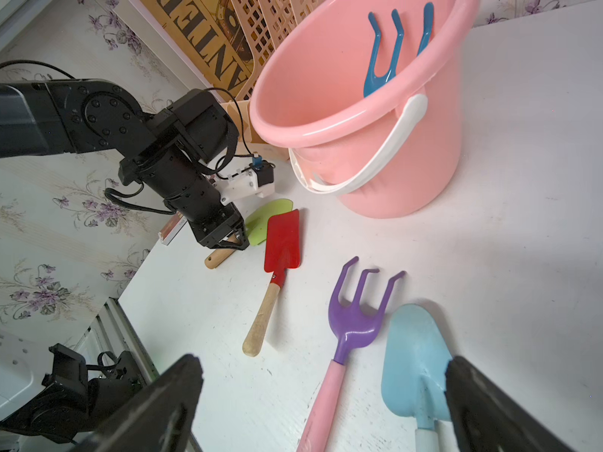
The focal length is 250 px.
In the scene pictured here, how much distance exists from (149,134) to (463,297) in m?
0.36

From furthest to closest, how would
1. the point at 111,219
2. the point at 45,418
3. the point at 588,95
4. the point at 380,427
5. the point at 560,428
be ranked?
the point at 111,219, the point at 45,418, the point at 588,95, the point at 380,427, the point at 560,428

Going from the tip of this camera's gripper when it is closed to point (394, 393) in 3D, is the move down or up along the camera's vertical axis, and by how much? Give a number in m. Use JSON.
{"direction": "down", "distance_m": 0.097}

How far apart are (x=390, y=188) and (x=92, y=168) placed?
65.0 centimetres

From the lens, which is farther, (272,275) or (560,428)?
(272,275)

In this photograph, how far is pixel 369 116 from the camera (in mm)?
169

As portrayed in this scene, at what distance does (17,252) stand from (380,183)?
0.71m

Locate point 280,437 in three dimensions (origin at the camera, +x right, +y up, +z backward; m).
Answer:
(-0.022, -0.216, -0.282)

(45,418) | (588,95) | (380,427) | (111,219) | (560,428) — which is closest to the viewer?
(560,428)

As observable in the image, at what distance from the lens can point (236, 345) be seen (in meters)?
0.37

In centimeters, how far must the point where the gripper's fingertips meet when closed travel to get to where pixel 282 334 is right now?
26.0

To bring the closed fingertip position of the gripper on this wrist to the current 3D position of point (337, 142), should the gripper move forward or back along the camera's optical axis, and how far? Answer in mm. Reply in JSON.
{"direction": "forward", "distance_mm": 100}

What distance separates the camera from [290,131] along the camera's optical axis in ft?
0.67

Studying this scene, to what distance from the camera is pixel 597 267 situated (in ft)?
0.65

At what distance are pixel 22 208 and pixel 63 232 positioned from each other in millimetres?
74

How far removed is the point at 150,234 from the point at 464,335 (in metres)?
0.72

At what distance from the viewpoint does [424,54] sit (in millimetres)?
158

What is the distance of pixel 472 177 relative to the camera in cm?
29.2

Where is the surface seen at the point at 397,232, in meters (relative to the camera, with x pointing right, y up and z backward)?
(0.122, -0.008, -0.314)

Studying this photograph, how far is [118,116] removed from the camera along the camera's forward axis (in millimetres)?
259

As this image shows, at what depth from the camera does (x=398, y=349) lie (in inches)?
9.74

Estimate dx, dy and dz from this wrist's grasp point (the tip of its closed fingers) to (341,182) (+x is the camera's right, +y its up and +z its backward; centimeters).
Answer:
(3.4, 9.0, -15.4)

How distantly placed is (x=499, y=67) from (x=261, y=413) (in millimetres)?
533

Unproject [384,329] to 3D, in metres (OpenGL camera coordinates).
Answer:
(0.092, -0.105, -0.272)

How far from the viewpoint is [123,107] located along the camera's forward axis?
0.843ft

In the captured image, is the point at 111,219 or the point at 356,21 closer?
the point at 356,21
